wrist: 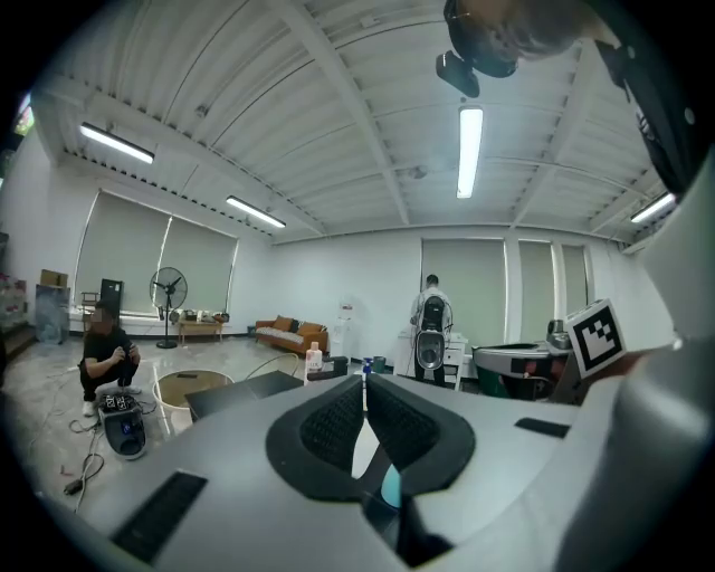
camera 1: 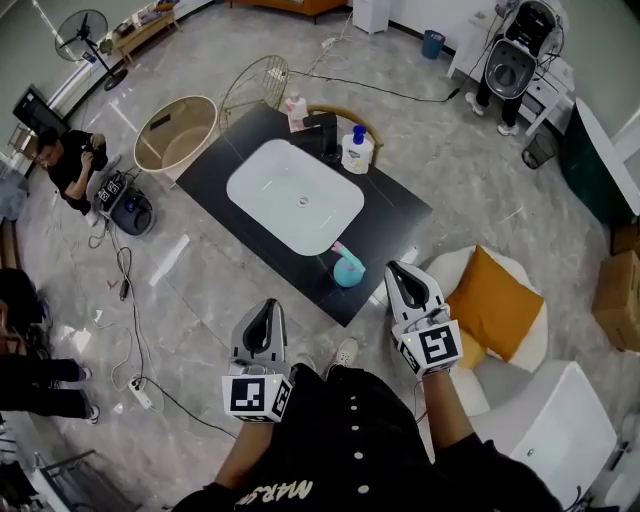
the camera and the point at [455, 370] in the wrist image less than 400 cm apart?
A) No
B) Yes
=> B) Yes
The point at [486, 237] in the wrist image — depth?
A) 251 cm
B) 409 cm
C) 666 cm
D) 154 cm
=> A) 251 cm
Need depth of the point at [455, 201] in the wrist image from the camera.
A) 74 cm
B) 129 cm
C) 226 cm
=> C) 226 cm
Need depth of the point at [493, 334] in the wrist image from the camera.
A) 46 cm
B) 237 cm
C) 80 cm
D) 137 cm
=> B) 237 cm
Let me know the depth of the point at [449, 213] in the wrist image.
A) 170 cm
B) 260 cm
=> B) 260 cm
